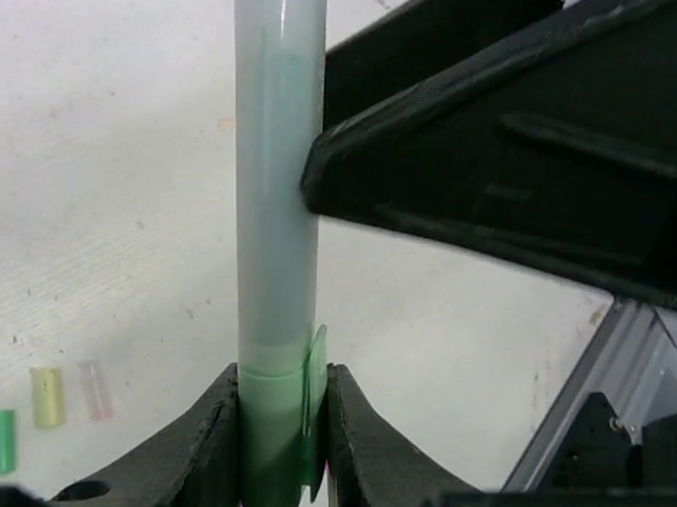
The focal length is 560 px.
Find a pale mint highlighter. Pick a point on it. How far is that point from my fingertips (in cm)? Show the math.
Where the fingertips would meet: at (295, 369), depth ~ 14.8 cm
Pale mint highlighter: at (277, 144), depth ~ 9.5 cm
Forward = object depth - fingertip depth = 9.5 - 14.8 = -5.3 cm
Right of the fingertips ~ 0.0 cm
Down from the fingertips ~ -4.7 cm
Total distance = sqrt(forward**2 + right**2 + down**2) = sqrt((-5.3)**2 + 0.0**2 + (-4.7)**2) = 7.1 cm
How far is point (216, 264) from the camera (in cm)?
37.7
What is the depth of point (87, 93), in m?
0.360
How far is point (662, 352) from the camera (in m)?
0.672
